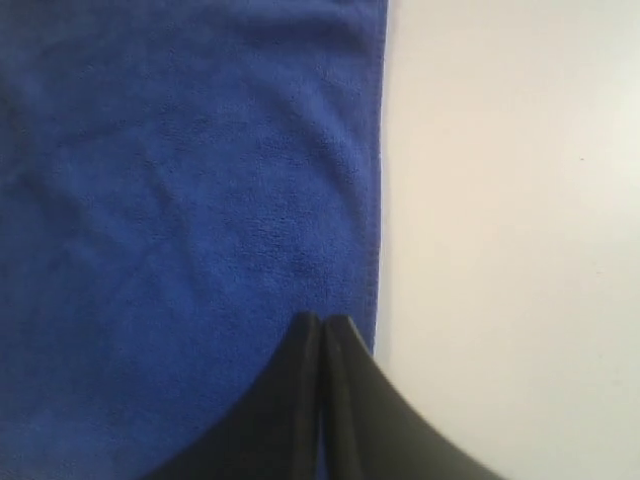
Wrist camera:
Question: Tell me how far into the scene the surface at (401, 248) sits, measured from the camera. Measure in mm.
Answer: I'd say 241 mm.

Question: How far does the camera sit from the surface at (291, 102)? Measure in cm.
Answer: Looks like 25.6 cm.

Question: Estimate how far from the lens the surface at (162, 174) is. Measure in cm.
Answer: I'd estimate 25.6 cm.

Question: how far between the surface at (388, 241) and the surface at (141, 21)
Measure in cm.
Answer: Straight line: 19.2 cm.

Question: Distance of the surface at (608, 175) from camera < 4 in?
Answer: Nope.

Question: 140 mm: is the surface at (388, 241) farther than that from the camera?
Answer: Yep.

